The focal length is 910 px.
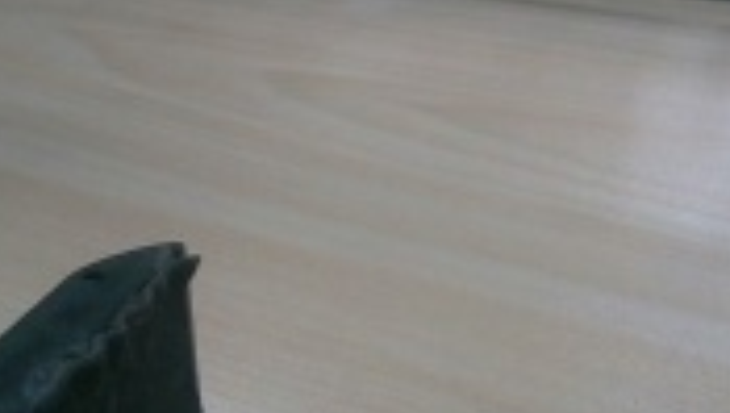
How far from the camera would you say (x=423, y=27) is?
0.961ft

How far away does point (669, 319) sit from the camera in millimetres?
181

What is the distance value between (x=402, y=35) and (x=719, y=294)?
0.142 meters

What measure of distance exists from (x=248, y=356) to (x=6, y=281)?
0.223ft

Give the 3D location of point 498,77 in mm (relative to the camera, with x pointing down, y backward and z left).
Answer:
(-38, -263, -39)

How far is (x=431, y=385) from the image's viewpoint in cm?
17.6

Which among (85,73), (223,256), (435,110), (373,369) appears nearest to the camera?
(373,369)

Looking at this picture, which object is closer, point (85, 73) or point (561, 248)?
point (561, 248)

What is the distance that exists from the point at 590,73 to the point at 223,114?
106mm

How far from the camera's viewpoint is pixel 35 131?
0.271m

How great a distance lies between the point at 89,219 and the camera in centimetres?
23.4

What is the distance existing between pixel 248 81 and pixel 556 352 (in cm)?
14.1

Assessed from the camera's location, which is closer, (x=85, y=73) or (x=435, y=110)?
(x=435, y=110)

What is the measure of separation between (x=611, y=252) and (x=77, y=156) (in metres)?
0.148

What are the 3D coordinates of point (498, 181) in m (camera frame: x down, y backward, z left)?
(-0.006, -0.224, -0.034)

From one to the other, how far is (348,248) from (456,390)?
0.165 feet

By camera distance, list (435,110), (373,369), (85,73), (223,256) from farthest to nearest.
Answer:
1. (85,73)
2. (435,110)
3. (223,256)
4. (373,369)

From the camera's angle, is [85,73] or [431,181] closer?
[431,181]

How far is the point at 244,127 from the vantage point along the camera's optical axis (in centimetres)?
25.9

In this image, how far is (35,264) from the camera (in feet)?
0.731

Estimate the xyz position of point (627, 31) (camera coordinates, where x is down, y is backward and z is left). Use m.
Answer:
(-0.054, -0.276, -0.082)

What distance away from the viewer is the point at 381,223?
218 millimetres

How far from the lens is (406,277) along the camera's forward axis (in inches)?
7.94
